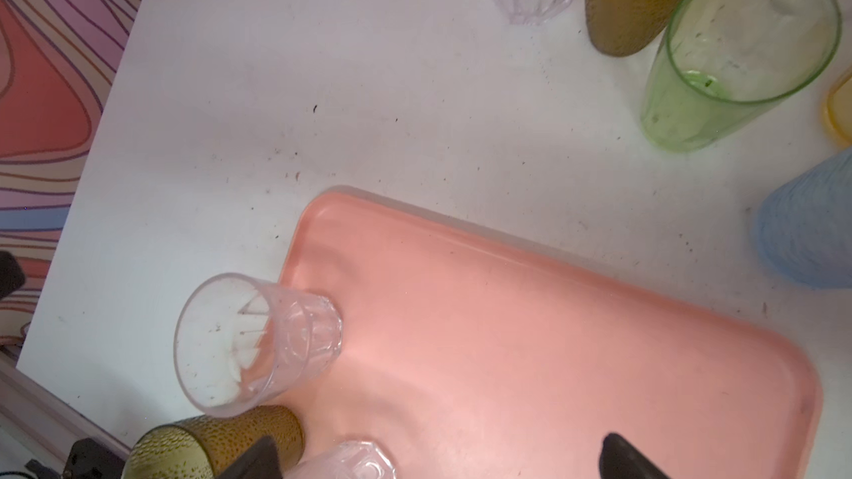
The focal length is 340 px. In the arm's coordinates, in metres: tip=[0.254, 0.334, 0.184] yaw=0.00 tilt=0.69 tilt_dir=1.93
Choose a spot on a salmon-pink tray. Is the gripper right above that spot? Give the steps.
Salmon-pink tray: at (504, 357)
Going straight down, the gripper lands at: (491, 371)
Gap right in the picture ≈ 0.010 m
Gap up in the picture ≈ 0.009 m
Picture right, in the arm's axes = (cos(yaw), sin(yaw)) = (cos(0.00), sin(0.00)) = (1.000, 0.000)
Picture up, in the arm's axes = (-sin(yaw), cos(yaw)) = (0.000, 1.000)
Move = gap right · picture right + gap up · picture up = 0.010 · (1.000, 0.000) + 0.009 · (0.000, 1.000) = (0.010, 0.009) m
Target = tip + move = (0.254, 0.334) + (0.010, 0.009) = (0.264, 0.343) m
Length of the move = √(0.010² + 0.009²) = 0.013 m
Lined up (within 0.02 m)? 0.013 < 0.02, so yes
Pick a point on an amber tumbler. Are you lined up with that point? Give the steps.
Amber tumbler: at (187, 451)
Going straight down, the gripper lands at: (491, 371)
Gap right in the picture ≈ -0.170 m
Gap up in the picture ≈ -0.036 m
Picture right, in the arm's axes = (cos(yaw), sin(yaw)) = (cos(0.00), sin(0.00)) = (1.000, 0.000)
Picture up, in the arm's axes = (-sin(yaw), cos(yaw)) = (0.000, 1.000)
Move = gap right · picture right + gap up · picture up = -0.170 · (1.000, 0.000) + (-0.036) · (0.000, 1.000) = (-0.170, -0.036) m
Target = tip + move = (0.254, 0.334) + (-0.170, -0.036) = (0.084, 0.298) m
Length of the move = √((-0.170)² + (-0.036)²) = 0.174 m
Lined up (within 0.02 m)? 0.174 ≥ 0.02, so no
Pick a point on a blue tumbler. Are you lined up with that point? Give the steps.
Blue tumbler: at (808, 232)
Going straight down, the gripper lands at: (491, 371)
Gap right in the picture ≈ 0.173 m
Gap up in the picture ≈ 0.077 m
Picture right, in the arm's axes = (cos(yaw), sin(yaw)) = (cos(0.00), sin(0.00)) = (1.000, 0.000)
Picture up, in the arm's axes = (-sin(yaw), cos(yaw)) = (0.000, 1.000)
Move = gap right · picture right + gap up · picture up = 0.173 · (1.000, 0.000) + 0.077 · (0.000, 1.000) = (0.173, 0.077) m
Target = tip + move = (0.254, 0.334) + (0.173, 0.077) = (0.427, 0.411) m
Length of the move = √(0.173² + 0.077²) = 0.189 m
Lined up (within 0.02 m)? 0.189 ≥ 0.02, so no
